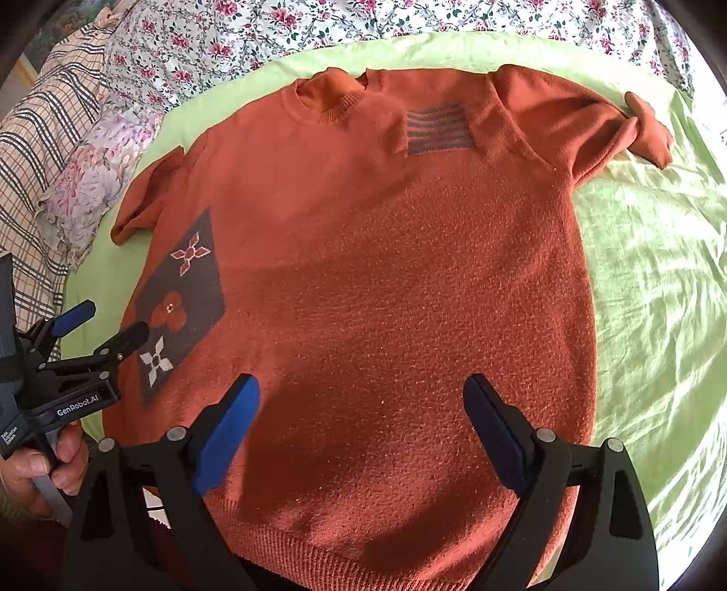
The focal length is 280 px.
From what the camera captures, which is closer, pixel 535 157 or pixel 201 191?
pixel 535 157

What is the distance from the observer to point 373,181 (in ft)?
0.86

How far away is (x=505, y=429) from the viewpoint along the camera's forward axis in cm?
7.2

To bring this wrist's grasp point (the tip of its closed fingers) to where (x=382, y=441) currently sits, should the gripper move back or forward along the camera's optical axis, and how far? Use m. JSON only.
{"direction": "forward", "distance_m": 0.037}

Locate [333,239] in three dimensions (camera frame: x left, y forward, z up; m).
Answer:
(0.023, 0.237, 0.052)

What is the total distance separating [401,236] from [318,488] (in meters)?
0.20

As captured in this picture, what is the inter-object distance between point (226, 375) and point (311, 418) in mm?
85

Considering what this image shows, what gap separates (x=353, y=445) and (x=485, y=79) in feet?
1.46

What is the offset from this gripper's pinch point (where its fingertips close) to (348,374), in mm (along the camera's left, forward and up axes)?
(9, 63, -16)

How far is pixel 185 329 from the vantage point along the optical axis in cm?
24.0

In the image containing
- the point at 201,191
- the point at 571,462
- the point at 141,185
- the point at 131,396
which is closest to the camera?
the point at 571,462

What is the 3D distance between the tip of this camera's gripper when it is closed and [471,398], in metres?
0.05

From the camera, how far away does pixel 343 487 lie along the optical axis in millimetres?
158

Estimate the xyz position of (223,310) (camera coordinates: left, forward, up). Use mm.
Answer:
(127, 239, -10)

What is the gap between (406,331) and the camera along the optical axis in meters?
0.19

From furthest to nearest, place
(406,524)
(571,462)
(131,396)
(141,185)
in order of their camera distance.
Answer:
1. (141,185)
2. (131,396)
3. (406,524)
4. (571,462)

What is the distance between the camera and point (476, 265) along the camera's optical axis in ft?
0.64

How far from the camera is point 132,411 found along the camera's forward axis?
22.0 cm

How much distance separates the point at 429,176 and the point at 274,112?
29.2 centimetres

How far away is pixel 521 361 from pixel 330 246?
0.17 m

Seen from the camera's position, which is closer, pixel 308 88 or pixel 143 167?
pixel 308 88

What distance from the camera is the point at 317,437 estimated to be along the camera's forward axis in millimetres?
179

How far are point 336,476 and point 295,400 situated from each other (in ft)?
0.21

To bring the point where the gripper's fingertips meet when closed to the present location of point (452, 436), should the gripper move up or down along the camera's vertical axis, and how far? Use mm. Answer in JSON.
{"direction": "down", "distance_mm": 51}

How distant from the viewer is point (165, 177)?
1.304 feet

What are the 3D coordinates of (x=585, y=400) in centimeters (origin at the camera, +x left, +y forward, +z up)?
(-14.8, 12.9, -6.6)

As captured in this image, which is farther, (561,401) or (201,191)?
(201,191)
